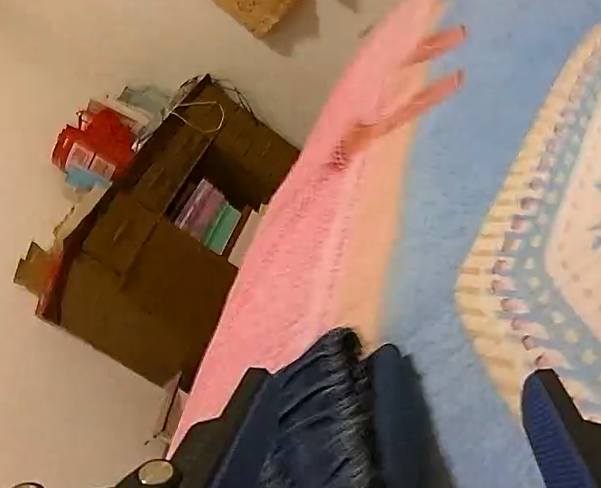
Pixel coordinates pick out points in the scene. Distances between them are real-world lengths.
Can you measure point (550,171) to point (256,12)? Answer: About 197 centimetres
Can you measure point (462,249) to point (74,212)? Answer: About 173 centimetres
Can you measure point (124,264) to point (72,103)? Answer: About 131 centimetres
